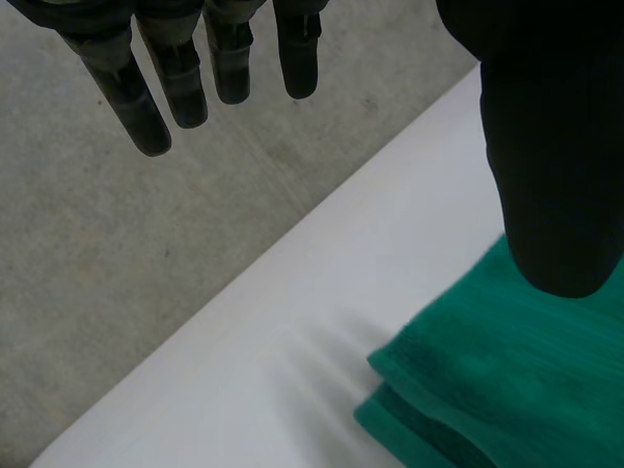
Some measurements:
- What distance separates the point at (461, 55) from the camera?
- Estimated at 777 mm.
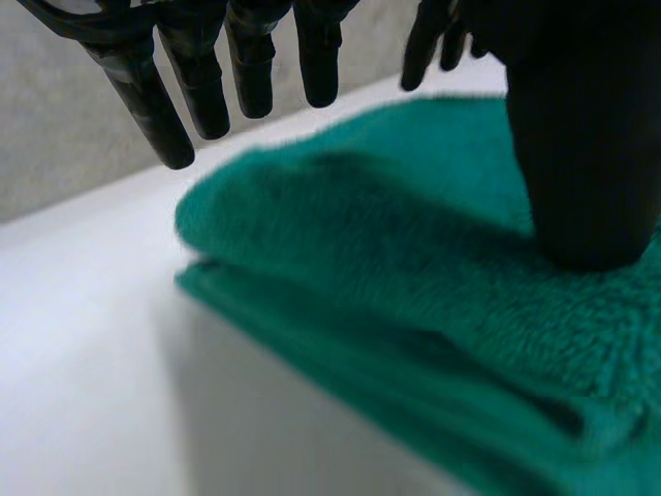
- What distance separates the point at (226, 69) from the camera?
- Estimated at 588 mm.
